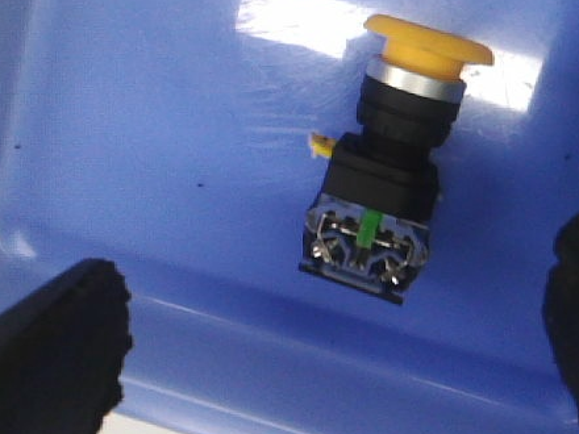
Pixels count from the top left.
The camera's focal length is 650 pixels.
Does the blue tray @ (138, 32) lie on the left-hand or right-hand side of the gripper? My answer: left.
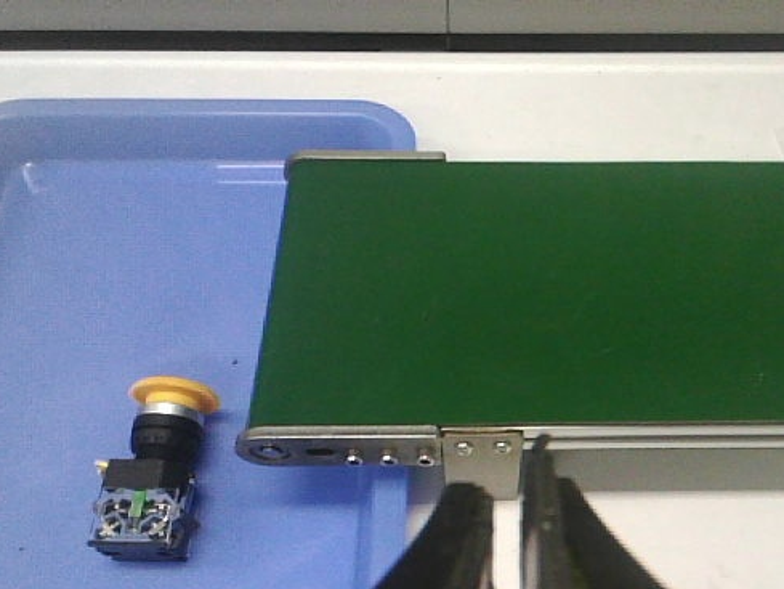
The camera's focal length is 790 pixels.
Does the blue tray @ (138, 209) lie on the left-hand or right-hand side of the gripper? My answer: left.
